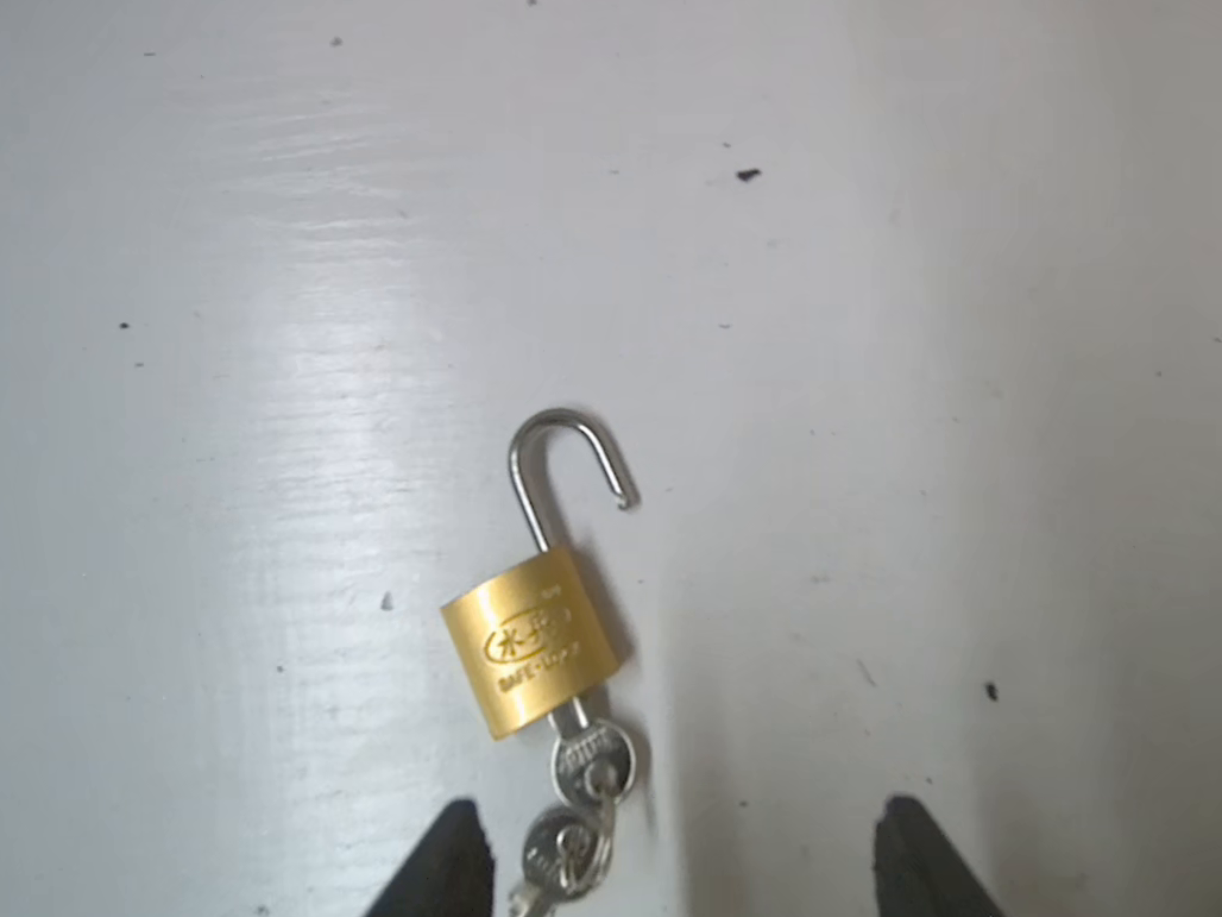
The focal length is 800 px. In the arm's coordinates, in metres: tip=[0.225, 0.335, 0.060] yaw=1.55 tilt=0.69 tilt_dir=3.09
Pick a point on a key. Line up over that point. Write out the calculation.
Key: pixel (566, 847)
Where the gripper would land: (670, 753)
Gap right in the image ~ -0.019 m
Gap up in the image ~ -0.013 m
Image right, in the arm's axes = (cos(yaw), sin(yaw)) = (cos(1.55), sin(1.55)) = (0.021, 1.000)
Image up, in the arm's axes = (-sin(yaw), cos(yaw)) = (-1.000, 0.021)
Move = gap right * image right + gap up * image up = -0.019 * (0.021, 1.000) + (-0.013) * (-1.000, 0.021) = (0.013, -0.019) m
Goal = tip + move = (0.225, 0.335) + (0.013, -0.019) = (0.238, 0.316) m
Length of the move = sqrt(0.013**2 + (-0.019)**2) = 0.023 m
Lined up before moving (within 0.02 m)? 0.023 >= 0.02, so no
